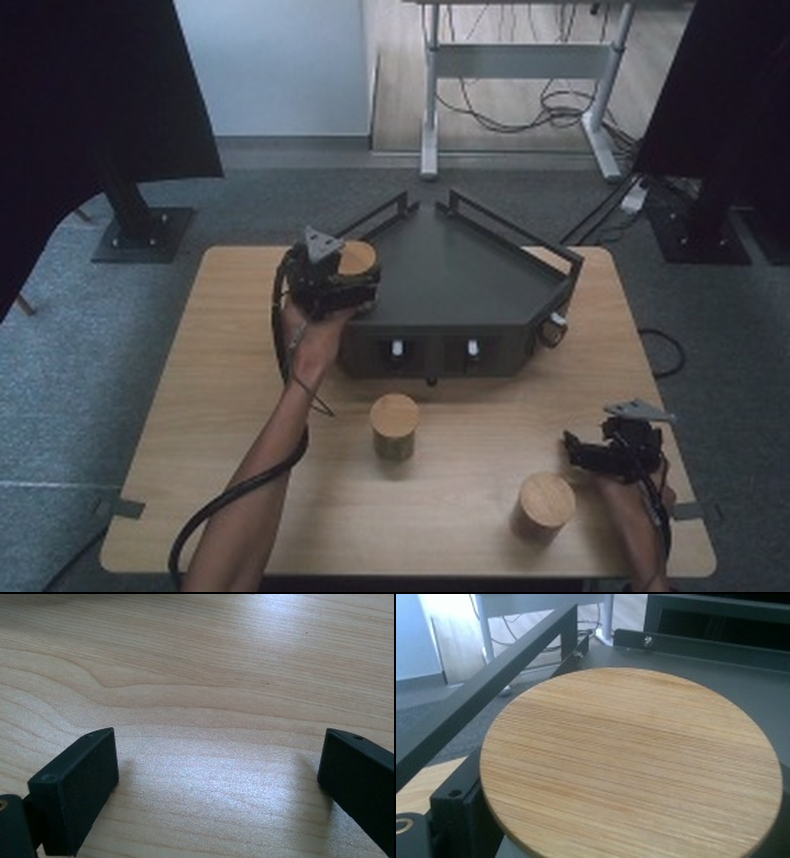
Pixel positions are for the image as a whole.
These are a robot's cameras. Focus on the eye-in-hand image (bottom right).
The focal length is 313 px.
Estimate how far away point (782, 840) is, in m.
0.068
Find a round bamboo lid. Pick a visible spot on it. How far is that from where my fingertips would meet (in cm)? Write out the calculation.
Where the fingertips would meet: pixel (615, 760), depth: about 11.4 cm
Round bamboo lid: pixel (629, 776), depth: about 5.6 cm
Ahead = object depth - fingertip depth = 5.6 - 11.4 = -5.8 cm
Right of the fingertips: about -0.2 cm
Down from the fingertips: about -0.1 cm
Total distance = sqrt(ahead^2 + right^2 + down^2) = sqrt((-5.8)^2 + (-0.2)^2 + (-0.1)^2) = 5.8 cm
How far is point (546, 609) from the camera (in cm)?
173.0
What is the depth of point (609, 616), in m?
1.901
